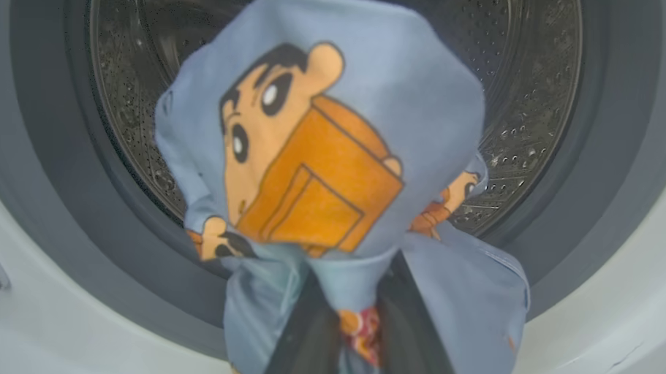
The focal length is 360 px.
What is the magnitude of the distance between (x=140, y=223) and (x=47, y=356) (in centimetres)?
9.5

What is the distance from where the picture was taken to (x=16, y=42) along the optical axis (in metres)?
0.134

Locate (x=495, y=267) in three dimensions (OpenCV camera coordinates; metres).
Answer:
(0.060, 0.030, 0.129)

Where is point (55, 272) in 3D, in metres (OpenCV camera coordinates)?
(-0.140, 0.043, 0.192)

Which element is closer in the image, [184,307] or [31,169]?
[31,169]

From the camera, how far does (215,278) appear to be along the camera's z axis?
0.253 m

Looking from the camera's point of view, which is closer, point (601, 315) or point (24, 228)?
point (24, 228)

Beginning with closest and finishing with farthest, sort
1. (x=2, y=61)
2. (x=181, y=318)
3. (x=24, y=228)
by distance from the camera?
(x=2, y=61) → (x=24, y=228) → (x=181, y=318)

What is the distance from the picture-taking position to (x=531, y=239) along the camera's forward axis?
0.721 feet

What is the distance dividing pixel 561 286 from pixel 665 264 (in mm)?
65

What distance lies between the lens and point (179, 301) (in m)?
0.219

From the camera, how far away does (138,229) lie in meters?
0.223

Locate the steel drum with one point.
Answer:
(523,59)

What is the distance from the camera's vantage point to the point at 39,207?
168mm

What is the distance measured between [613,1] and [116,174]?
270 millimetres

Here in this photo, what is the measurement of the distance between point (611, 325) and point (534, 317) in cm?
5.6

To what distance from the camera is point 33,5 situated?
135 millimetres

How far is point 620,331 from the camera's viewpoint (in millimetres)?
220
